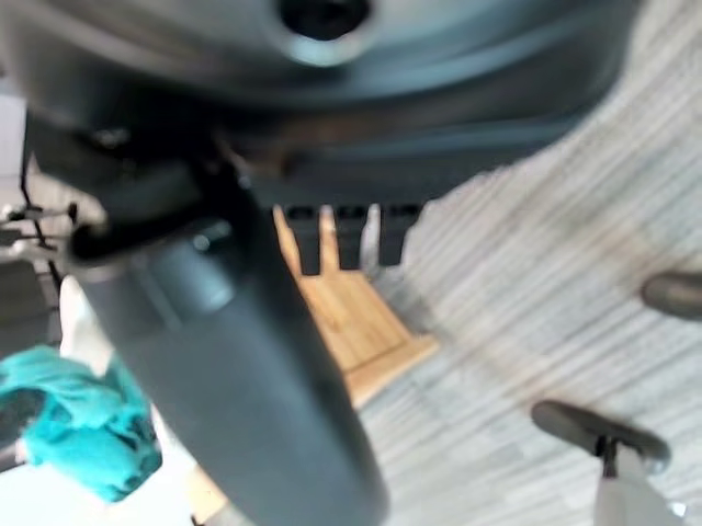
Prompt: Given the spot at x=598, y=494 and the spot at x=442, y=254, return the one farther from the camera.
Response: The spot at x=442, y=254.

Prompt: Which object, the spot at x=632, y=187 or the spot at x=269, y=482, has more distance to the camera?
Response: The spot at x=632, y=187.

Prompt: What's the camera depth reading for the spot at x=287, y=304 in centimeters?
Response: Approx. 8 cm.

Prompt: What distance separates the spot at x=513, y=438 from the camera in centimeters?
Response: Approx. 62 cm.

